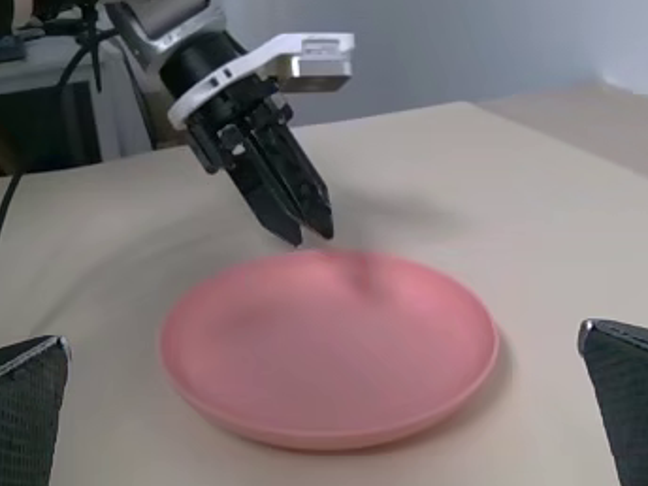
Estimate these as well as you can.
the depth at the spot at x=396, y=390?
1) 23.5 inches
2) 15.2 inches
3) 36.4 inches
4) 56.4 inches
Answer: 2
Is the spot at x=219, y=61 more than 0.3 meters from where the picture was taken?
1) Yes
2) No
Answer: 1
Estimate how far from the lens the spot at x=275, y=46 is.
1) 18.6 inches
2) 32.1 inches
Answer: 1
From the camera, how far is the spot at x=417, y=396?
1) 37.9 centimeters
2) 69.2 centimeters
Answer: 1
